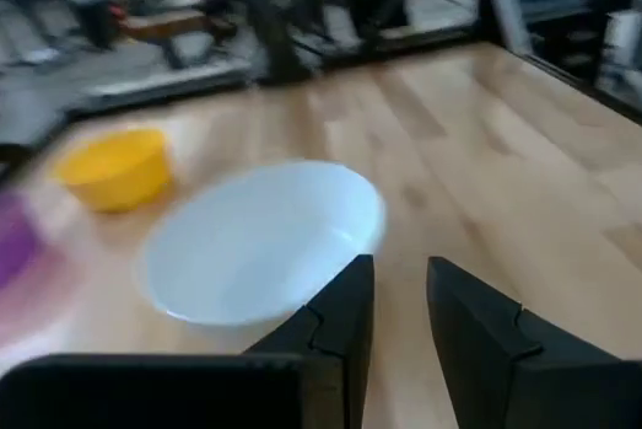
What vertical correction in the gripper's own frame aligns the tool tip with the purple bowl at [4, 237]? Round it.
It's 8 cm down in the gripper's frame.

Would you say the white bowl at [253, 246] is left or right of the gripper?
Easy: left.

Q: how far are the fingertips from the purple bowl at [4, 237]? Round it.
About 39 cm straight-line.

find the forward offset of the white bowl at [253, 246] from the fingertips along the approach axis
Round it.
Around 20 cm to go.

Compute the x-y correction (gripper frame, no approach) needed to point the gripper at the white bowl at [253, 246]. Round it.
It's 10 cm left and 8 cm down.

